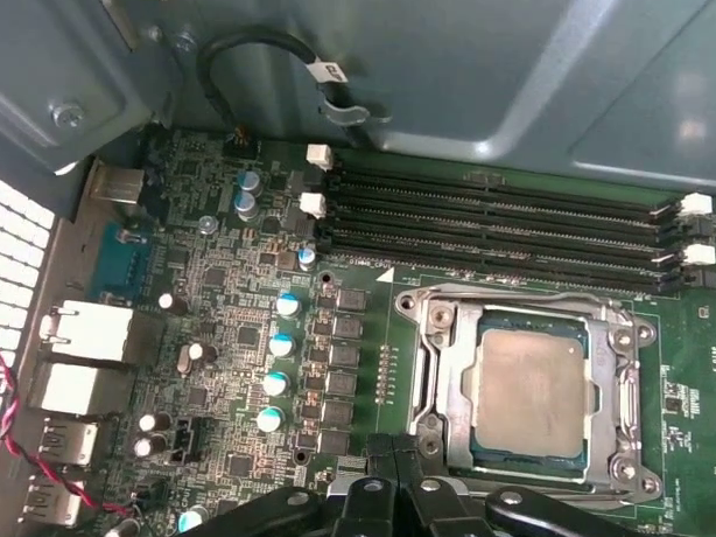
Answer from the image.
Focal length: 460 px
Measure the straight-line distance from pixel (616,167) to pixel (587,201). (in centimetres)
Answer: 1.8 cm
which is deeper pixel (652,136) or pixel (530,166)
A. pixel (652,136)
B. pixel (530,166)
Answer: B
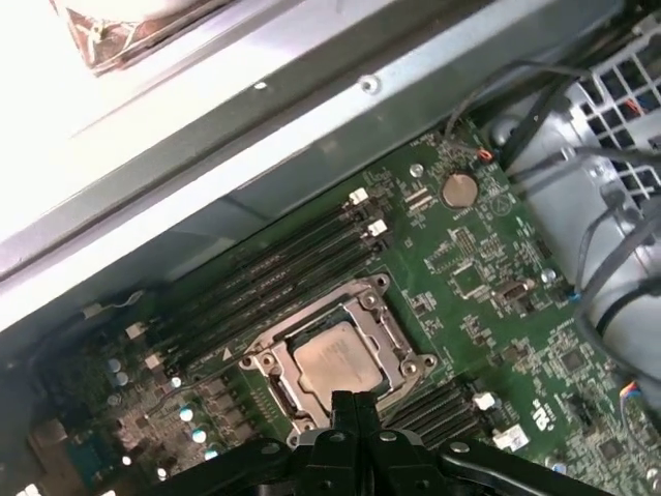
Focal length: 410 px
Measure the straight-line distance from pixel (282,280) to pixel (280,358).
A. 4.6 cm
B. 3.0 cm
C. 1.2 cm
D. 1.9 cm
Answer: A
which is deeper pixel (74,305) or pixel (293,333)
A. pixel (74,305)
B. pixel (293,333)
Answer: B
